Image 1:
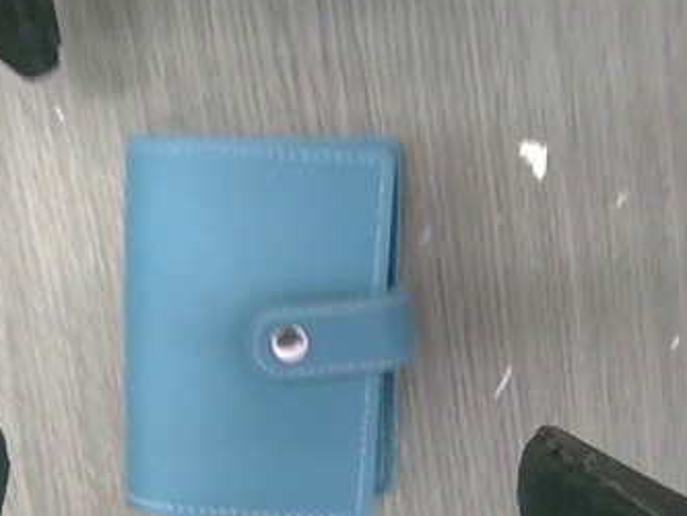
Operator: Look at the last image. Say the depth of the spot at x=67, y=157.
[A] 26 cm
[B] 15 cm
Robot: [A] 26 cm
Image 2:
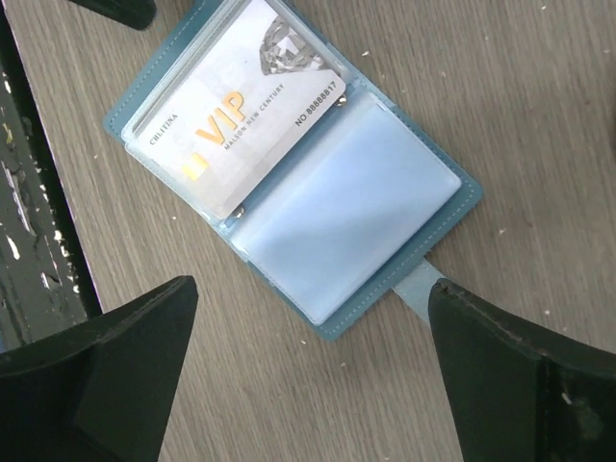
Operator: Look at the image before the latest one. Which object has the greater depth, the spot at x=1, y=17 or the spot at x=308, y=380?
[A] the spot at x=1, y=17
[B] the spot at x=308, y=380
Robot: [B] the spot at x=308, y=380
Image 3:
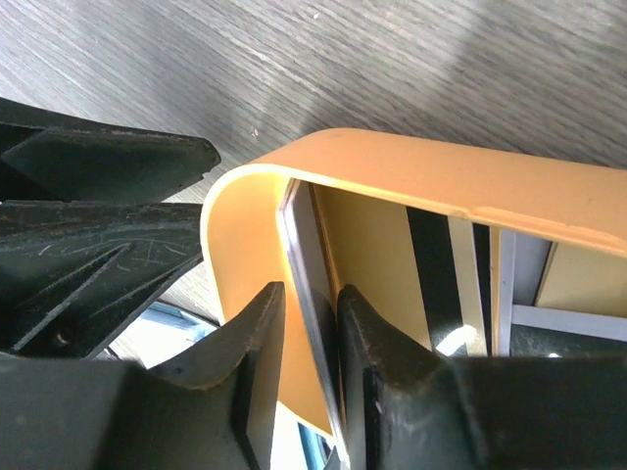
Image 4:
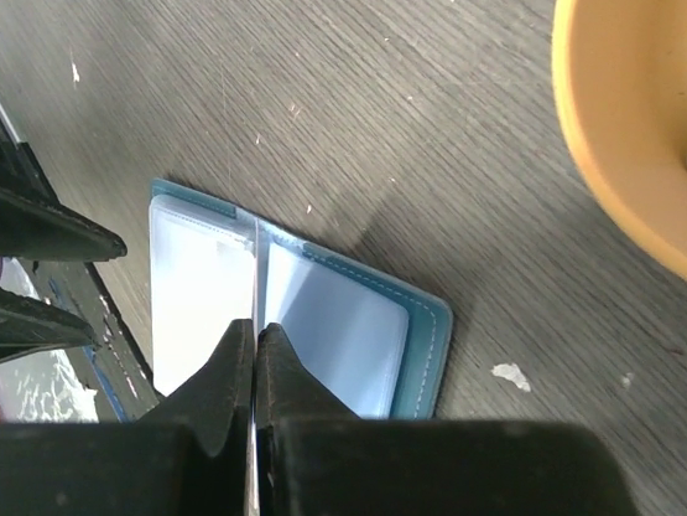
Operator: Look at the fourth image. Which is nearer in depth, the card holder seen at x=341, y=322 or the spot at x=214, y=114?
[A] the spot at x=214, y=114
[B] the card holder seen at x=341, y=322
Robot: [B] the card holder seen at x=341, y=322
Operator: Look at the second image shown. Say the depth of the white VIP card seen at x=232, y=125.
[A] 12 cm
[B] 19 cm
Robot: [B] 19 cm
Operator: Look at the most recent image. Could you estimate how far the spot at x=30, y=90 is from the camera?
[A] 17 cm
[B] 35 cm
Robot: [B] 35 cm
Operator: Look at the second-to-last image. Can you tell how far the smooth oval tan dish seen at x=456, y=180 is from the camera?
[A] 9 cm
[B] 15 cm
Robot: [A] 9 cm
